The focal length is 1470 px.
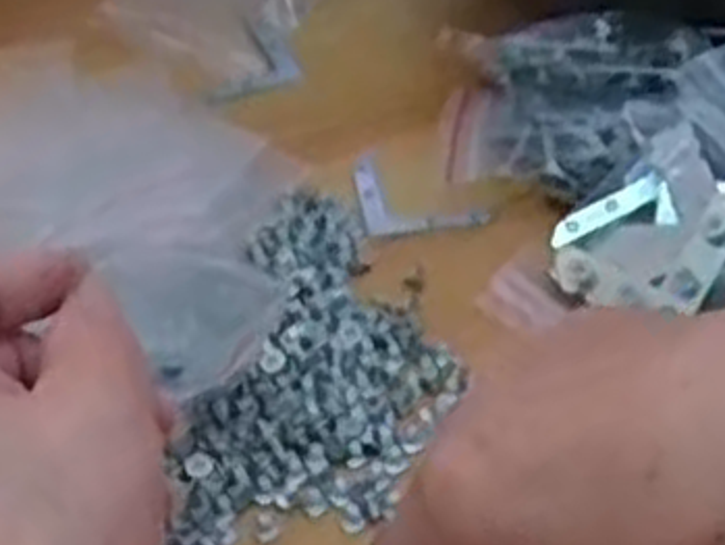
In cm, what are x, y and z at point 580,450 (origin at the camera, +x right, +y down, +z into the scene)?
(4.0, 3.2, 26.7)

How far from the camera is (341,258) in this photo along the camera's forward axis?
1.504ft

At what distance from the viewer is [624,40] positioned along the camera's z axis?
0.502 meters

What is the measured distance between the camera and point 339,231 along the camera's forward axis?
467mm

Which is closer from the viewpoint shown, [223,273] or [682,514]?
[682,514]

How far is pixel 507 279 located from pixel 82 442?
0.199 m

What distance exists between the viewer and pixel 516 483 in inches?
10.75

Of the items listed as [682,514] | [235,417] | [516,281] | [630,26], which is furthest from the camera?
[630,26]

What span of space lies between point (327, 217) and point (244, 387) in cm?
8.2

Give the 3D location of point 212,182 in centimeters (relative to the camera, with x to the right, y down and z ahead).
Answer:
(-4.8, -2.9, 47.6)

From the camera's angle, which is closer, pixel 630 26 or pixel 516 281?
pixel 516 281

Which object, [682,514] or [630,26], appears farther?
[630,26]

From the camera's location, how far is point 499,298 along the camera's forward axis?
44.4 cm

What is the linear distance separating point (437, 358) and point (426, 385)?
1.2 centimetres

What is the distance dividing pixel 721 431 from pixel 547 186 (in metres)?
0.225

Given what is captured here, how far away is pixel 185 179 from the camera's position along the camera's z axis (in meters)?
0.475

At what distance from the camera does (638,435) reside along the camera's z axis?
26.1cm

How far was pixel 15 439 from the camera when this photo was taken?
10.65 inches

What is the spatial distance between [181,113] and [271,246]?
6.9 cm

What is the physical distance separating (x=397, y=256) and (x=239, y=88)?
0.109 metres

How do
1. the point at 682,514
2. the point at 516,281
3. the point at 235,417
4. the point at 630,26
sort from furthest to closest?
the point at 630,26, the point at 516,281, the point at 235,417, the point at 682,514

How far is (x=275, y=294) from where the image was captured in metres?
0.441

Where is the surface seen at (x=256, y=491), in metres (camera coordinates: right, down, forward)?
(-0.028, 0.058, 0.389)
